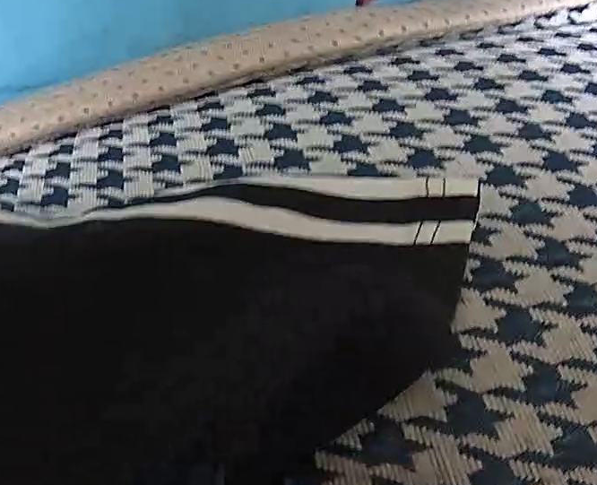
Estimate the distance that separates the point at (x=465, y=181) and the point at (x=593, y=60).
A: 0.8 inches B: 2.9 inches C: 1.5 inches D: 5.3 inches

D

Distance between the point at (x=9, y=251) and the point at (x=366, y=262) please
A: 2.4 inches B: 4.8 inches

B

Estimate the distance between the camera and the point at (x=593, y=60).
A: 7.8 inches B: 12.2 inches

B

How far away from the viewer does the point at (x=95, y=35) sit?
A: 23.7 inches B: 13.2 inches

B

What's the distance from my viewpoint to the point at (x=9, y=251)?
A: 8.5 inches B: 13.0 inches C: 3.7 inches D: 5.6 inches

A

Which one is farther, camera-wise: the point at (x=465, y=181) or the point at (x=366, y=262)?
A: the point at (x=366, y=262) B: the point at (x=465, y=181)

B

Give me the range from the camera to the point at (x=222, y=281).
A: 8.0 inches B: 15.0 inches

A

Let me know the depth of the point at (x=343, y=394).
A: 14.6 inches B: 7.0 inches C: 10.1 inches

B

